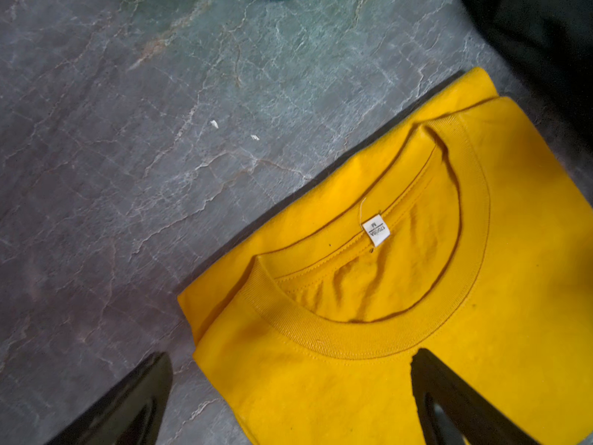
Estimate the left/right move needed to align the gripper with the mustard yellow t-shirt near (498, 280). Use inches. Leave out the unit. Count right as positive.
+5.6
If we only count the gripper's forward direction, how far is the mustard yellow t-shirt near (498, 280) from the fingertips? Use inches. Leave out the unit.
2.8
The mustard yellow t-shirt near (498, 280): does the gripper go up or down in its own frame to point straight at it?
down
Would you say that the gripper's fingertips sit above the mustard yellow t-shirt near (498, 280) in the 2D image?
no
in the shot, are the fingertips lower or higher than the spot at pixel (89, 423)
higher
